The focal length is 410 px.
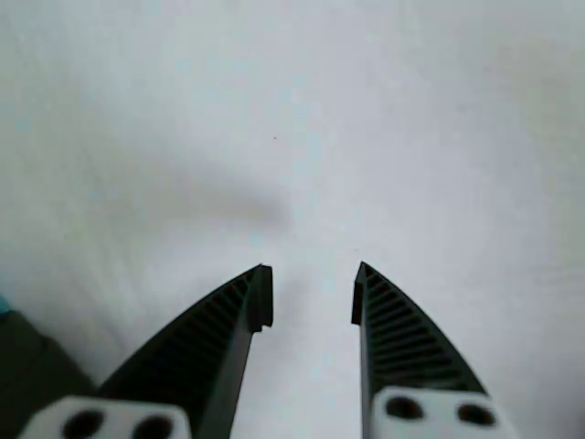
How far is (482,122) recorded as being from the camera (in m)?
0.13

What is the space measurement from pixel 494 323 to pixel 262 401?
98 mm

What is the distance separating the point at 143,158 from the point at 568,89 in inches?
5.40

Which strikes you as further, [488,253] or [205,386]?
[488,253]

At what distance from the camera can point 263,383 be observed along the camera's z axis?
17.3 centimetres

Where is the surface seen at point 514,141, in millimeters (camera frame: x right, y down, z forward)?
(75, -24, 136)

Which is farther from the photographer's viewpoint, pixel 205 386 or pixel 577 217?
pixel 577 217

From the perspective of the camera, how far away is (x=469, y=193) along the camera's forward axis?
142mm

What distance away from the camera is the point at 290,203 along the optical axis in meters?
0.14

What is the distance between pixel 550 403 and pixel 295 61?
0.17m

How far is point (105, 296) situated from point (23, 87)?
78 mm

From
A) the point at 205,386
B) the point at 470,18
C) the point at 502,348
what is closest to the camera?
the point at 205,386

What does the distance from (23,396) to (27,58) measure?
11.4 cm

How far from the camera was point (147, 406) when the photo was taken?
0.07m

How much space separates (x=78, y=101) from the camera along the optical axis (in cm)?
13.3

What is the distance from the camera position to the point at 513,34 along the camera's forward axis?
123mm

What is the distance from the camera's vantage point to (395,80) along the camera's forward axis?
0.13 meters

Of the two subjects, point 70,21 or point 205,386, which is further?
point 70,21

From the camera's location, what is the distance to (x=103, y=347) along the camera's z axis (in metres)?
0.17

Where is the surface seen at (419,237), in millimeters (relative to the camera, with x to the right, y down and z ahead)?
(49, 8, 149)

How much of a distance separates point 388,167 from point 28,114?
0.12 meters

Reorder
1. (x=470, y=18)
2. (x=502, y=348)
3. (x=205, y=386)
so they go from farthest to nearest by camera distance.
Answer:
(x=502, y=348) > (x=470, y=18) > (x=205, y=386)

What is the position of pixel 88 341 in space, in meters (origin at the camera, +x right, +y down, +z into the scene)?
(-0.077, 0.051, 0.166)
